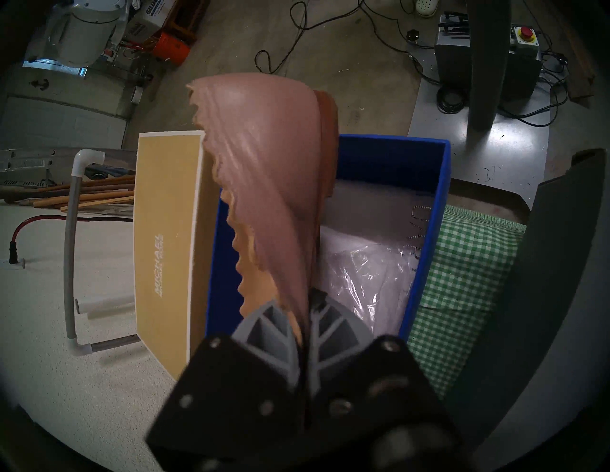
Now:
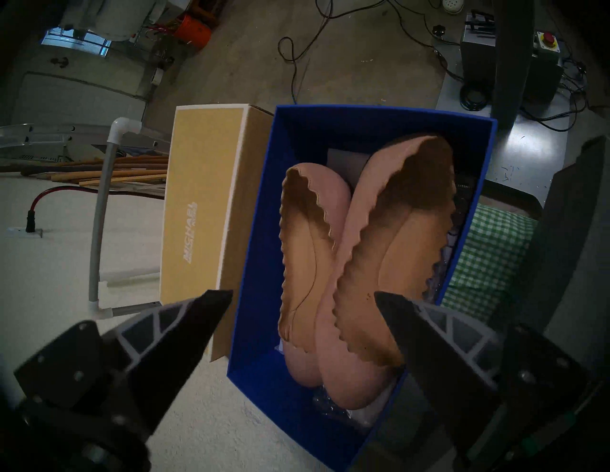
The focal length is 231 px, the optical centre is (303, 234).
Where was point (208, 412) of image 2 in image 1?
hidden
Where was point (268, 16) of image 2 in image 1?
[243, 30]
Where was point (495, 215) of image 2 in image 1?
[475, 231]
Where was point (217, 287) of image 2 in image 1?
[188, 325]
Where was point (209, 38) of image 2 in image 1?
[186, 54]
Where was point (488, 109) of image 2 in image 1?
[466, 110]
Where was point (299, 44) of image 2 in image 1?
[276, 57]
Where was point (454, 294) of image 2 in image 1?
[437, 316]
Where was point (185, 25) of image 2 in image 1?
[161, 42]
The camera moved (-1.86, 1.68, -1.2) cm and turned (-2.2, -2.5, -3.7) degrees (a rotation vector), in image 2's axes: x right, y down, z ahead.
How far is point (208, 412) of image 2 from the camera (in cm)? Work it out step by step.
In image 1: hidden, so can't triangulate
Depth by eye ≈ 25.1 cm
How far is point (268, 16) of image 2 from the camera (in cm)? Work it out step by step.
In image 1: (243, 30)
Lens distortion: too large to triangulate
Depth by eye ≈ 164.1 cm
